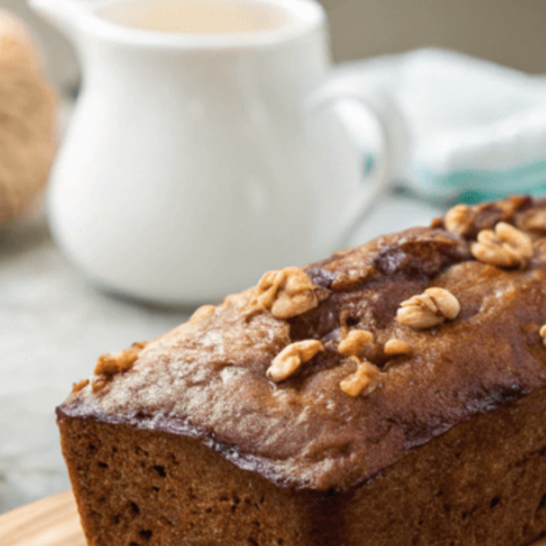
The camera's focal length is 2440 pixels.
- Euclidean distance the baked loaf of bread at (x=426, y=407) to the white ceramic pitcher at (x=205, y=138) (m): 0.207
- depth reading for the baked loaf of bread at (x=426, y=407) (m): 0.542
